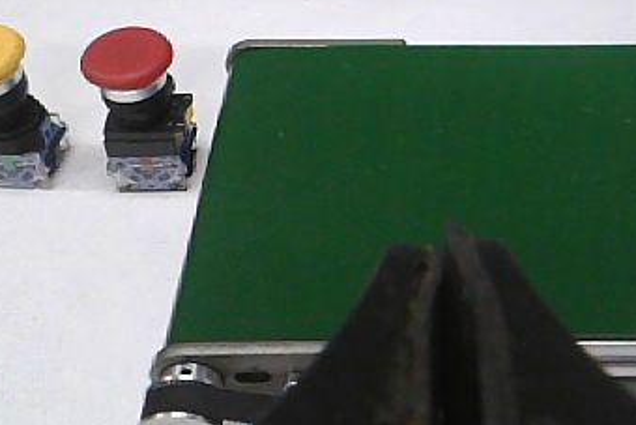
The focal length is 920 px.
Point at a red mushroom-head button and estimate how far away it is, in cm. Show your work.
Pixel: (130, 57)
Edges: (83, 58), (171, 58)
Size in the image = 171 − 83 = 88 px
Actual size ≈ 3.7 cm
Distance = focal length × actual size / size in the image = 920 × 3.7 / 88 = 38.7 cm
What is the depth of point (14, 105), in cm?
40.9
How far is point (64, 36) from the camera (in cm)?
52.1
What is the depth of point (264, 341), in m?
0.299
